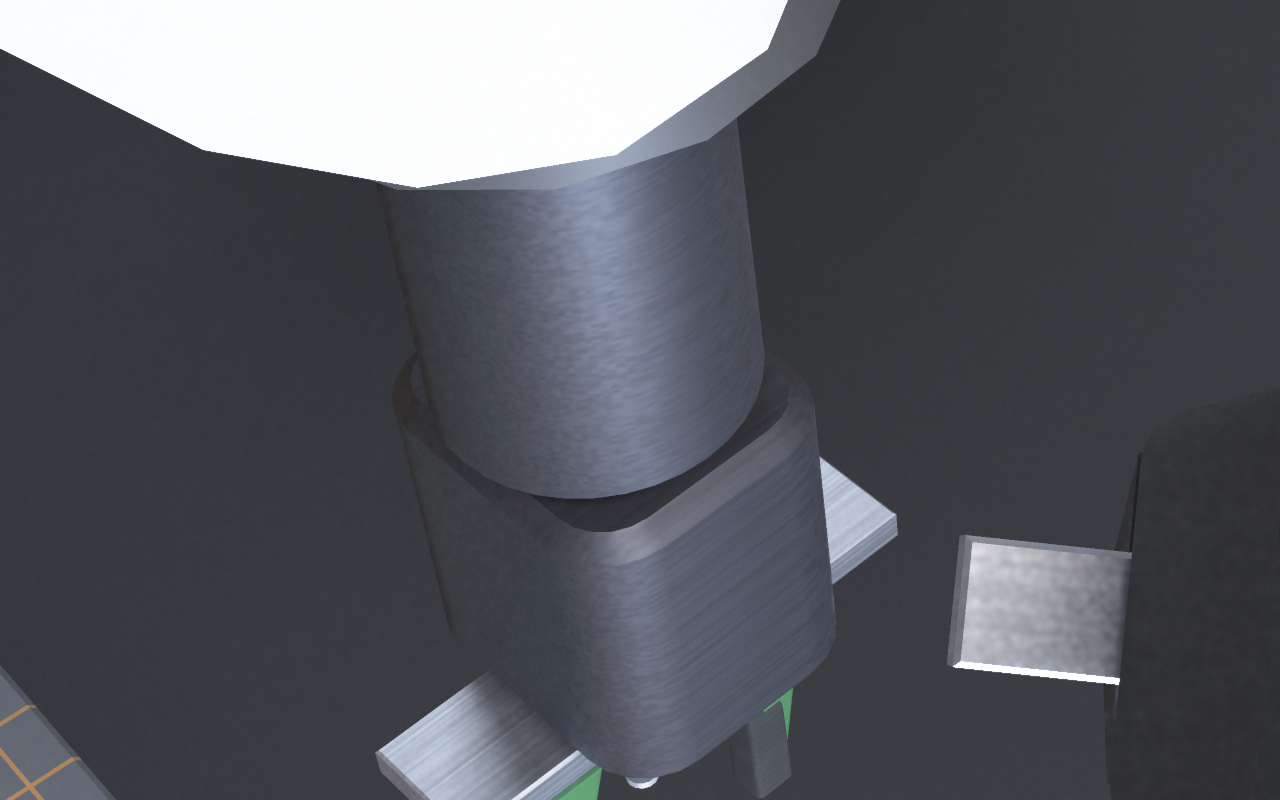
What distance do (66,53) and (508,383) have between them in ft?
0.304

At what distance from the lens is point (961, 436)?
2.023m

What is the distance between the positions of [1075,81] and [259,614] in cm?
73.2

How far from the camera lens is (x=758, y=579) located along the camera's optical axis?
0.431 metres

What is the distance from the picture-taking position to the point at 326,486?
1.980 metres

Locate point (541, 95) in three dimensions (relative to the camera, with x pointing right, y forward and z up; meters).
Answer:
(-0.010, 0.311, 0.031)

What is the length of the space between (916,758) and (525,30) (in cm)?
159.2

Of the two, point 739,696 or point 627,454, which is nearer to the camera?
point 627,454

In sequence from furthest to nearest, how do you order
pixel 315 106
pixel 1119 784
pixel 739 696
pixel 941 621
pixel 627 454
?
pixel 941 621
pixel 739 696
pixel 627 454
pixel 315 106
pixel 1119 784

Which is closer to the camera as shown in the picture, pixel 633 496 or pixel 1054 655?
pixel 1054 655

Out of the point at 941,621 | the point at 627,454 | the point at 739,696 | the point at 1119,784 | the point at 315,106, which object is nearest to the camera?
the point at 1119,784

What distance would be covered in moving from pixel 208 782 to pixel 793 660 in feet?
4.692

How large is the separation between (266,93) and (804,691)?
62.78 inches

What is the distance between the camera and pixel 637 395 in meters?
0.397

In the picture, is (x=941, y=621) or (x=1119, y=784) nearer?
(x=1119, y=784)

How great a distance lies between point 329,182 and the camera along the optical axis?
2145 millimetres

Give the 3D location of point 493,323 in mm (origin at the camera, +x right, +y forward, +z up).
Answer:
(-18, 388, 10)

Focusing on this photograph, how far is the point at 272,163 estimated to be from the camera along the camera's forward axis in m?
2.155

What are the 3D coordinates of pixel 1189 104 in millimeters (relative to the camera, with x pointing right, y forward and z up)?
(396, 2221, 213)

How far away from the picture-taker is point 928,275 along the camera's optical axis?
2.110 m

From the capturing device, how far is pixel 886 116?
7.228ft

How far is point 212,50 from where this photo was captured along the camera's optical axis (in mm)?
316

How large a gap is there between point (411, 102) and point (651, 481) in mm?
106
